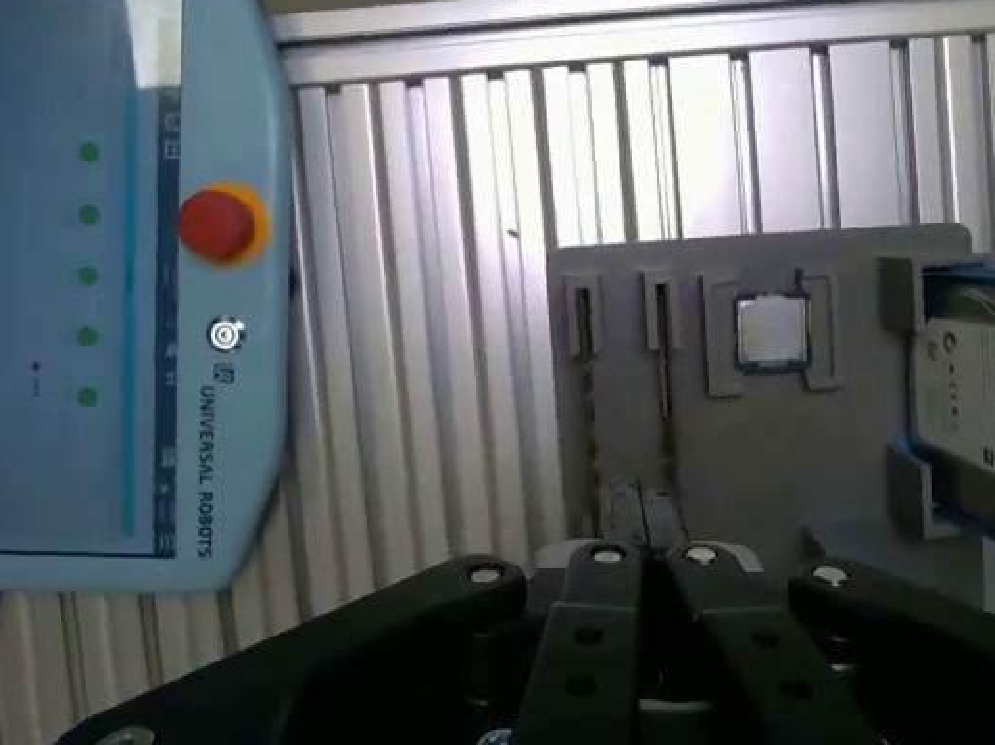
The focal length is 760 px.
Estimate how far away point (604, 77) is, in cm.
36.9
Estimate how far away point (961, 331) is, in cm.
31.4
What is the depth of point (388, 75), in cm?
36.7
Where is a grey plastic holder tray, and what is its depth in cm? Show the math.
Pixel: (778, 448)
Endpoints: (559, 416), (904, 394)
Apparent span = √((904 − 559)² + (416 − 394)²) = 346 px
Real span ≈ 16.9 cm
Distance from the camera = focal length × real span / apparent span = 760 × 16.9 / 346 = 37.1 cm
